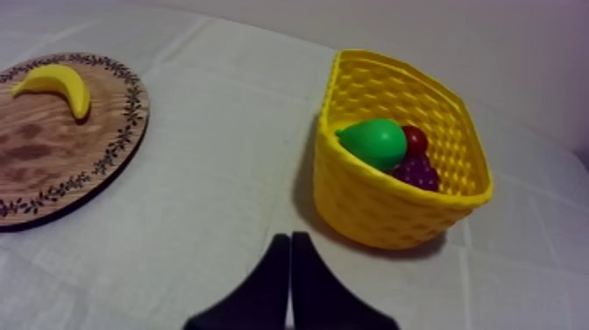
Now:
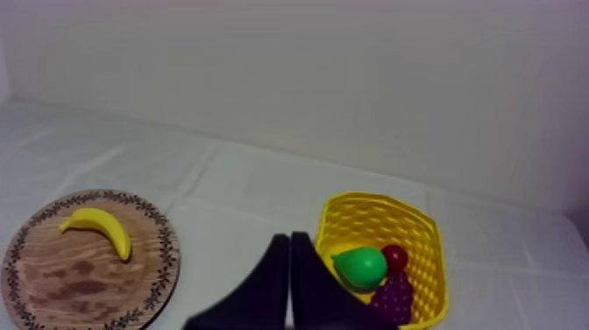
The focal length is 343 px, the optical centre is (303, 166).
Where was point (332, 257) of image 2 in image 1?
[337, 133]
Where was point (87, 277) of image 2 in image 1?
[31, 141]
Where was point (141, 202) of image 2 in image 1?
[111, 63]
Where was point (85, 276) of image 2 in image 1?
[29, 140]
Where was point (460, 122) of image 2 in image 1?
[479, 23]
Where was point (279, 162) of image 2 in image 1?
[275, 41]
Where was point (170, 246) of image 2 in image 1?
[138, 104]
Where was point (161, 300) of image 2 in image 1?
[116, 163]
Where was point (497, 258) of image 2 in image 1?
[515, 173]
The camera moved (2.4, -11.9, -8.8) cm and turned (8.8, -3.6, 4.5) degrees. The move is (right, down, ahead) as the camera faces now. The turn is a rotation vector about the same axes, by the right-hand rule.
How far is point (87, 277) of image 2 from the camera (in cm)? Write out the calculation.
Same point in image 1: (31, 141)
Lens distortion: too large to triangulate
Estimated depth ≈ 40.1 cm
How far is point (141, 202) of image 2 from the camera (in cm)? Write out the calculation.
Same point in image 1: (111, 63)
Lens distortion: too large to triangulate
Estimated depth ≈ 52.7 cm
